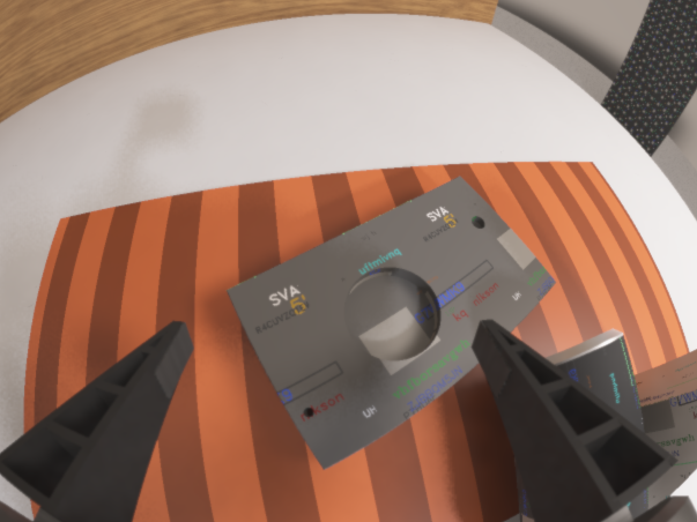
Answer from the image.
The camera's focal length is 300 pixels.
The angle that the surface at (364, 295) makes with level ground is 0 degrees.
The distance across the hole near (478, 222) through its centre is 1 cm.
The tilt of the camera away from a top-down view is 29 degrees.
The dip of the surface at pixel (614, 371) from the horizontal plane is 5 degrees.
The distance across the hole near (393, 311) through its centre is 5 cm.
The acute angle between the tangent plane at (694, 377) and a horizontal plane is 90 degrees.
